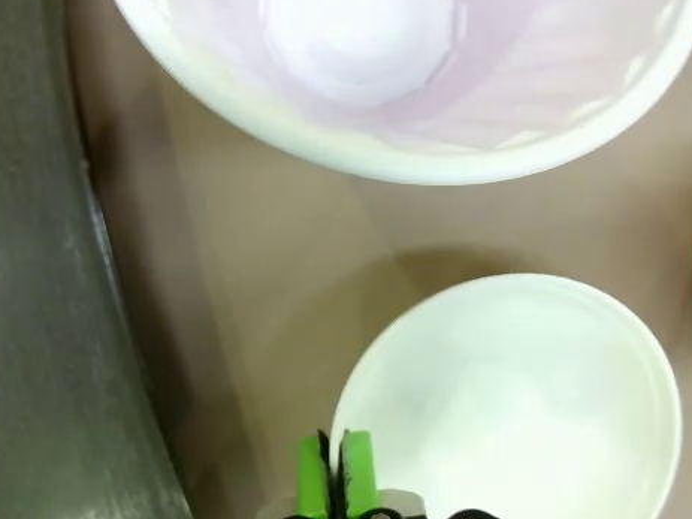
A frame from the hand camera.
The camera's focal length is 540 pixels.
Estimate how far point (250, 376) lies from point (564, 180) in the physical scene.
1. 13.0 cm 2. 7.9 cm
1
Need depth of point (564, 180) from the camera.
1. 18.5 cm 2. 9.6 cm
1
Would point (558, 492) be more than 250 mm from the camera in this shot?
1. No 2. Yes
1
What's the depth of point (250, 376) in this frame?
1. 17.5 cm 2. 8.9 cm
1
